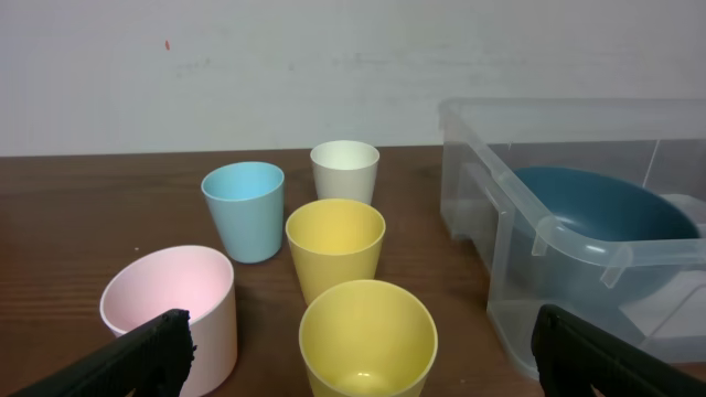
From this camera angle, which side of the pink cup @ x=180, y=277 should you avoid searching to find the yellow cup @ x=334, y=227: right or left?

left

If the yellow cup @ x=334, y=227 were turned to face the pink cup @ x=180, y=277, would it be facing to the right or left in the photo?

left

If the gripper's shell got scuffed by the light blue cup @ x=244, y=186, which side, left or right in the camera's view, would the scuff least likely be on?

right

